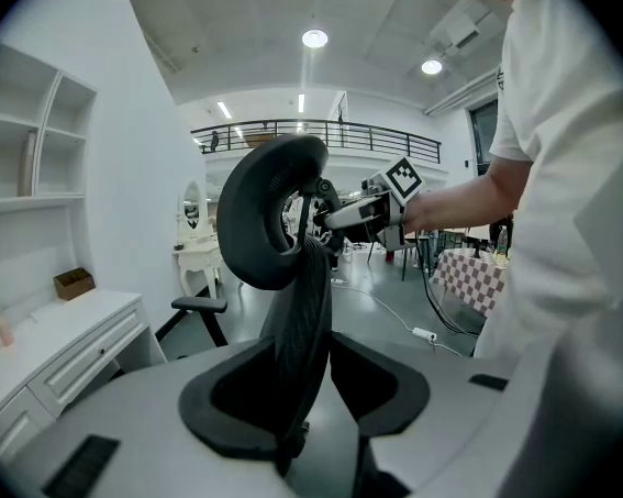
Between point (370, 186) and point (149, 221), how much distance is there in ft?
5.94

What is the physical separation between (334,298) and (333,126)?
483.1 centimetres

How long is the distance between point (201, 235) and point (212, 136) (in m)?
4.41

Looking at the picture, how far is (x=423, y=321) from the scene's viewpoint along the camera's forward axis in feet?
5.19

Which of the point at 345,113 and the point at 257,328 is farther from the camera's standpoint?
the point at 345,113

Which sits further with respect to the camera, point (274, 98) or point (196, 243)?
point (274, 98)

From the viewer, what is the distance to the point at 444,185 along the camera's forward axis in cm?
469.5

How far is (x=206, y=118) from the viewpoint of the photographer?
5154 millimetres

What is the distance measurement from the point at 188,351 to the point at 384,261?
13.202 feet

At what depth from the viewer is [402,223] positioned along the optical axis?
0.956ft

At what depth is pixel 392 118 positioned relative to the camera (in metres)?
4.18

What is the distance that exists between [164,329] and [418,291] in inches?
128.16

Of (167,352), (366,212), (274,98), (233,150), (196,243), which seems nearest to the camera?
(366,212)

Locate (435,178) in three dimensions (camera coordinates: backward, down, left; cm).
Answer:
(-454.4, -227.0, -408.1)

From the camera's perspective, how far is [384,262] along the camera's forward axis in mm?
3788

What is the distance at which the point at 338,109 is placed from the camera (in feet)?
15.42

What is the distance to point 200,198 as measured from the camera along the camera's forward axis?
210.0cm

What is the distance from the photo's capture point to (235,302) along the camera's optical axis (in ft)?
6.69

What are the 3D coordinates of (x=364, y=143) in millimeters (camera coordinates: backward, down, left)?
(-4255, -3042, -1564)

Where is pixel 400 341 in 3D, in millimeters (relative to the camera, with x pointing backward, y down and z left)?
(-1344, 854, -837)

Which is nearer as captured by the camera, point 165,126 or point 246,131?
point 165,126

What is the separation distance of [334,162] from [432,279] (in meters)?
3.87

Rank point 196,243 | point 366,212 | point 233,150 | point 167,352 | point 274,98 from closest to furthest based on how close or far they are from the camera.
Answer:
point 366,212, point 167,352, point 196,243, point 233,150, point 274,98
